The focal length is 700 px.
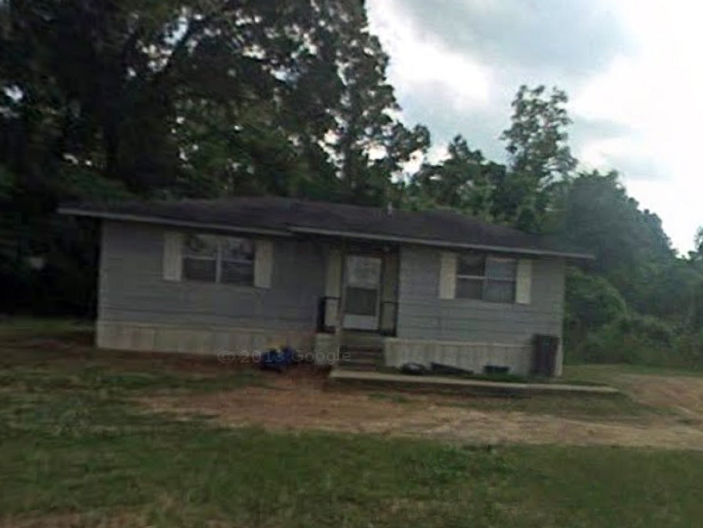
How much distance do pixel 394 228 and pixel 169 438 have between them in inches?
325

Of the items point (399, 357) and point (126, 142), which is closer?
point (399, 357)

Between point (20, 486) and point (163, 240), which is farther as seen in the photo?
point (163, 240)

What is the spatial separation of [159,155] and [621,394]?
17821 mm

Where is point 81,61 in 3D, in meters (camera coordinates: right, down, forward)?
(-8.45, -6.31, 21.77)

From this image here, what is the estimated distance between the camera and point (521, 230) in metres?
28.7

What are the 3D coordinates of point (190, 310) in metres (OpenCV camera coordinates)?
(-3.26, 0.93, 14.09)

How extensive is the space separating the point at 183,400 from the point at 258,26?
683 inches

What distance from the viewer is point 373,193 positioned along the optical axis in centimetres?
3105

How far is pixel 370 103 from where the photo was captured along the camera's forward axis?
104ft

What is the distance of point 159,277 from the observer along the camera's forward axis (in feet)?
45.9

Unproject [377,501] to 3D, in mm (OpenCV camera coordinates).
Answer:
(195, 1804, 5301)

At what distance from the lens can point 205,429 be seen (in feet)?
24.4

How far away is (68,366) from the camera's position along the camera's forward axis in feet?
37.8

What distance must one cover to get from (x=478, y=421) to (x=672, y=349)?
12479 mm

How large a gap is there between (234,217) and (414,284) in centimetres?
395

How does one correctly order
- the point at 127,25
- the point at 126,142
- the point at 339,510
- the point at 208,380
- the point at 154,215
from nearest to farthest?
the point at 339,510
the point at 208,380
the point at 154,215
the point at 127,25
the point at 126,142

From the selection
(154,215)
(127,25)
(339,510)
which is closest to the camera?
(339,510)

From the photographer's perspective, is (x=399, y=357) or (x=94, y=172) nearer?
(x=399, y=357)

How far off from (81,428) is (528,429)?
5.29 m

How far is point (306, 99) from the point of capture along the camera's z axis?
2502 cm

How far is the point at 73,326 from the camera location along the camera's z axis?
18.6m

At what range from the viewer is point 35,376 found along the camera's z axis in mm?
10367
